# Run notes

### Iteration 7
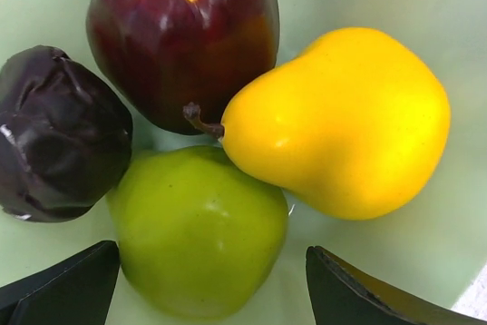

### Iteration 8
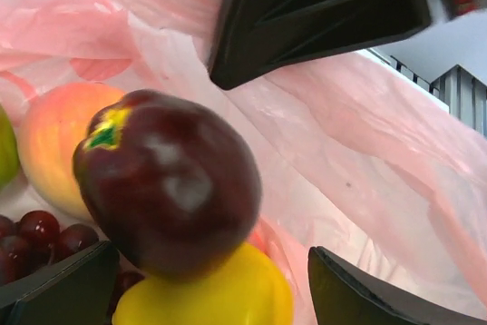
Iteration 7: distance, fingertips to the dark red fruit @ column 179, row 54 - 8 cm
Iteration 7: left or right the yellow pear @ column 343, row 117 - right
